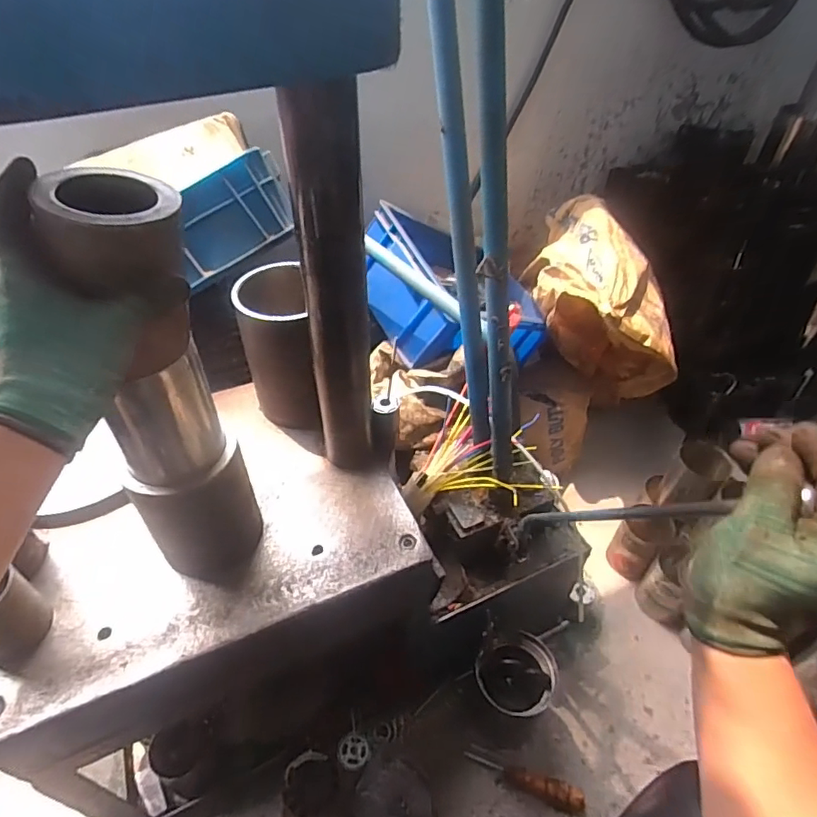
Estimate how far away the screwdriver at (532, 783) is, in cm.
81.5
